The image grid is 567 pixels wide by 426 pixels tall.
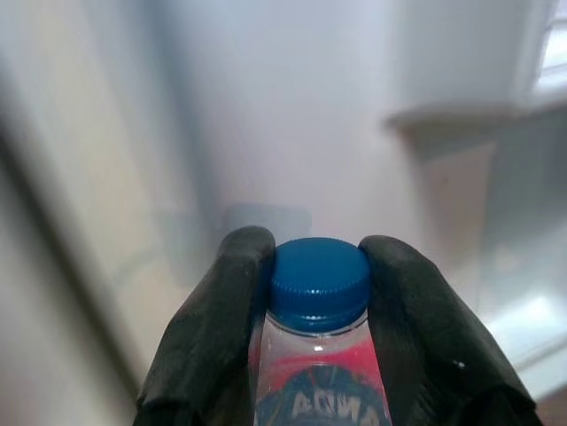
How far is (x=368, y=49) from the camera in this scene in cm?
18.5

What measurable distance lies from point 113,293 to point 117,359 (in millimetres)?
57

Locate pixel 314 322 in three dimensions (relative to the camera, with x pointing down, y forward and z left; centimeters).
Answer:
(2.6, 8.6, -0.7)

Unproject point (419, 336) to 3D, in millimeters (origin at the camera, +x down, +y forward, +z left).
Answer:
(21, 61, -23)

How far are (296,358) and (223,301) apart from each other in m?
0.038

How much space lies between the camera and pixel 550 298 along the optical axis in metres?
0.320

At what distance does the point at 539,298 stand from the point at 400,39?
27.1 centimetres

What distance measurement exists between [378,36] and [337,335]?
0.156 m

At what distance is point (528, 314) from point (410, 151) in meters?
0.213

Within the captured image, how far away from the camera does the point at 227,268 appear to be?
0.076 metres

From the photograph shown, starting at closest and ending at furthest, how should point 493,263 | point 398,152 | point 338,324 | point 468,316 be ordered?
point 468,316
point 338,324
point 398,152
point 493,263

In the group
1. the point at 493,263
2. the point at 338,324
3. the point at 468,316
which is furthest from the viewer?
the point at 493,263

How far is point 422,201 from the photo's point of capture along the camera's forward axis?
0.242 m

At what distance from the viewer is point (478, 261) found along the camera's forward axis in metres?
0.285

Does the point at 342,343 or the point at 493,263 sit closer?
the point at 342,343

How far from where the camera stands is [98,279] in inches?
7.83

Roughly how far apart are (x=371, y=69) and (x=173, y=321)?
0.170 metres

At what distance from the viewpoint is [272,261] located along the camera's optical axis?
93 millimetres

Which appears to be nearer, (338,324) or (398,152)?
(338,324)

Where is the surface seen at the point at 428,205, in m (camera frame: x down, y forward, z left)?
(-0.005, 0.245, -0.096)

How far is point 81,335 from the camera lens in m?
0.223

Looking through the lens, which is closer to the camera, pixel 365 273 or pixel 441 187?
pixel 365 273

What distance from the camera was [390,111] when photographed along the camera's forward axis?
0.202m
